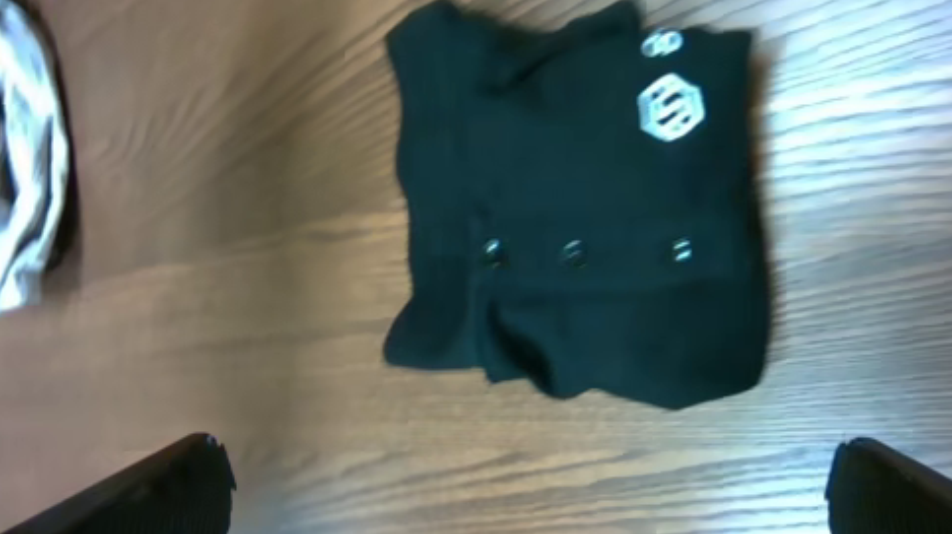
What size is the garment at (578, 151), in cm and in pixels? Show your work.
Physical span ≈ 16.9 cm
Edge pixels: (577, 392), (579, 18)
Span in the image = √((579 - 577)² + (392 - 18)²) = 374 px
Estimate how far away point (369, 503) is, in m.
0.452
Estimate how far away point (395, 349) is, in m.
0.324
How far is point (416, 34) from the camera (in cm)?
32.8
